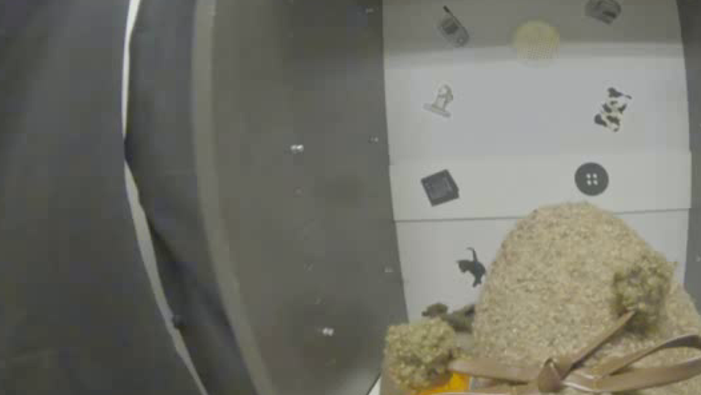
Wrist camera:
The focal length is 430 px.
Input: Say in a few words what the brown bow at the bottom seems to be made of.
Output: Fabric ribbon
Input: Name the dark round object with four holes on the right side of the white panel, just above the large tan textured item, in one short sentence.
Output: It is a button.
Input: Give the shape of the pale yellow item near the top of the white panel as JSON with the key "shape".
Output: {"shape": "circle"}
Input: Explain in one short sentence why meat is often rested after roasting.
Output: Resting lets the juices settle back through the meat, so less is lost when it is carved.
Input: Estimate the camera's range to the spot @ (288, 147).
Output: About 29.1 cm
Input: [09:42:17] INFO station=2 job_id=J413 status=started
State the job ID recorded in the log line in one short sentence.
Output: The job ID is J413.
